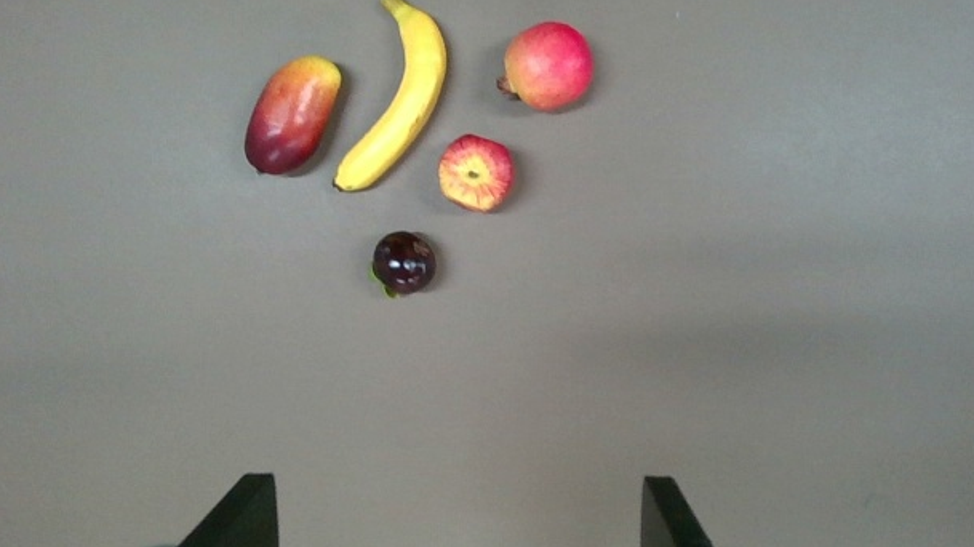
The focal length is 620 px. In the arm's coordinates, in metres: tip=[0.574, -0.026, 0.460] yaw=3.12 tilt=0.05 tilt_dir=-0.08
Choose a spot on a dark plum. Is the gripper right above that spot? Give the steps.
Dark plum: at (405, 261)
Spot straight below the gripper: (510, 296)
Error right in the image ≈ -0.095 m
Error up in the image ≈ 0.040 m
Image right, in the arm's axes = (cos(yaw), sin(yaw)) = (cos(3.12), sin(3.12)) = (-1.000, 0.022)
Image up, in the arm's axes = (-sin(yaw), cos(yaw)) = (-0.022, -1.000)
Move = error right × image right + error up × image up = -0.095 × (-1.000, 0.022) + 0.040 × (-0.022, -1.000) = (0.094, -0.042) m
Goal = tip + move = (0.574, -0.026) + (0.094, -0.042) = (0.668, -0.068) m
Length of the move = √(0.094² + (-0.042)²) = 0.103 m
Lined up (within 0.02 m)? 0.103 ≥ 0.02, so no
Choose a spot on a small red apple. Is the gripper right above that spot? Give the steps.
Small red apple: at (474, 173)
Spot straight below the gripper: (510, 296)
Error right in the image ≈ -0.029 m
Error up in the image ≈ 0.117 m
Image right, in the arm's axes = (cos(yaw), sin(yaw)) = (cos(3.12), sin(3.12)) = (-1.000, 0.022)
Image up, in the arm's axes = (-sin(yaw), cos(yaw)) = (-0.022, -1.000)
Move = error right × image right + error up × image up = -0.029 × (-1.000, 0.022) + 0.117 × (-0.022, -1.000) = (0.026, -0.118) m
Goal = tip + move = (0.574, -0.026) + (0.026, -0.118) = (0.600, -0.144) m
Length of the move = √(0.026² + (-0.118)²) = 0.121 m
Lined up (within 0.02 m)? 0.121 ≥ 0.02, so no
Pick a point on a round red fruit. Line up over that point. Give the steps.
Round red fruit: at (546, 64)
Spot straight below the gripper: (510, 296)
Error right in the image ≈ 0.036 m
Error up in the image ≈ 0.208 m
Image right, in the arm's axes = (cos(yaw), sin(yaw)) = (cos(3.12), sin(3.12)) = (-1.000, 0.022)
Image up, in the arm's axes = (-sin(yaw), cos(yaw)) = (-0.022, -1.000)
Move = error right × image right + error up × image up = 0.036 × (-1.000, 0.022) + 0.208 × (-0.022, -1.000) = (-0.041, -0.207) m
Goal = tip + move = (0.574, -0.026) + (-0.041, -0.207) = (0.533, -0.233) m
Length of the move = √((-0.041)² + (-0.207)²) = 0.211 m
Lined up before moving (within 0.02 m)? 0.211 ≥ 0.02, so no
